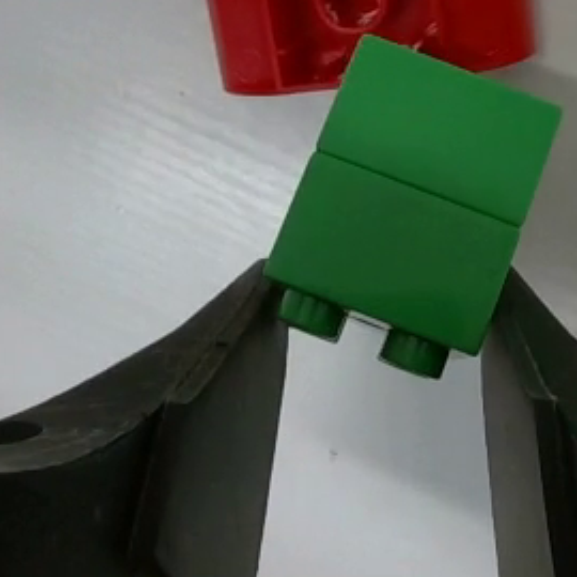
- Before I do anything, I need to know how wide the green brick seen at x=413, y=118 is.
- 0.7 inches
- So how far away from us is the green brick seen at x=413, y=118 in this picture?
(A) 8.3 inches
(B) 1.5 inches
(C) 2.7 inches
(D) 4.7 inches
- (D) 4.7 inches
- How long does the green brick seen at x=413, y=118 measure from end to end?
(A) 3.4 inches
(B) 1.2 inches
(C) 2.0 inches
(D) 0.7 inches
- (B) 1.2 inches
